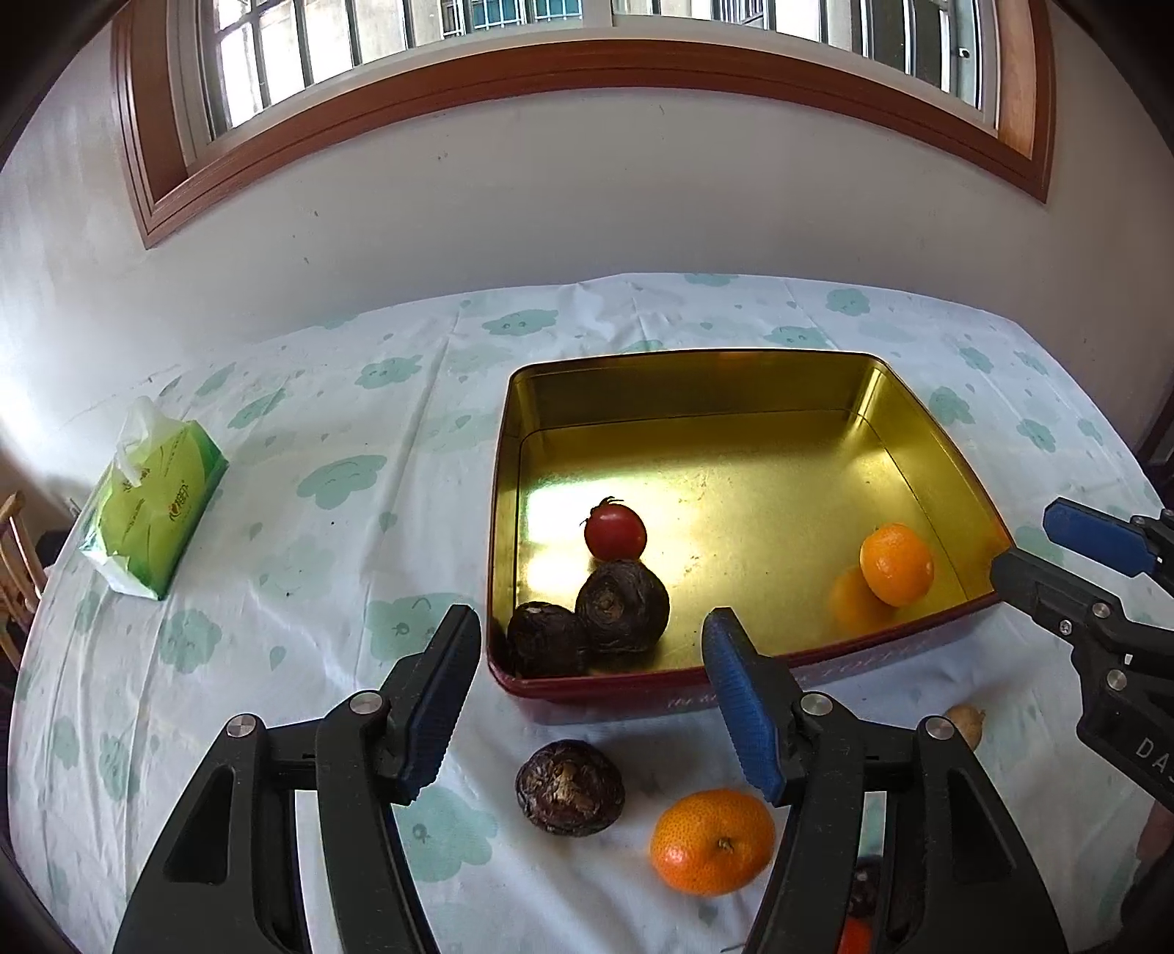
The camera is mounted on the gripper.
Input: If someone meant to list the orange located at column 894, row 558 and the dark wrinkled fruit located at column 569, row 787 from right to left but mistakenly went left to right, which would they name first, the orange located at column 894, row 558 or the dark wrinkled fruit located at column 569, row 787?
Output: The dark wrinkled fruit
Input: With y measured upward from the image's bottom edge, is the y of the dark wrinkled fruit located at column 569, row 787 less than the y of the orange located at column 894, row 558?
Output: Yes
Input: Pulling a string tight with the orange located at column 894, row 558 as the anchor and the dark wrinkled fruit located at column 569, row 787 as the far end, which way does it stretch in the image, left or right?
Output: Left
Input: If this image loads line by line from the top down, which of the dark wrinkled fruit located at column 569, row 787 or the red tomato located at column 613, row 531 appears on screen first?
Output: The red tomato
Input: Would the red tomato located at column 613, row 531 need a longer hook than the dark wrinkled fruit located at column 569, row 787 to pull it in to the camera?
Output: Yes
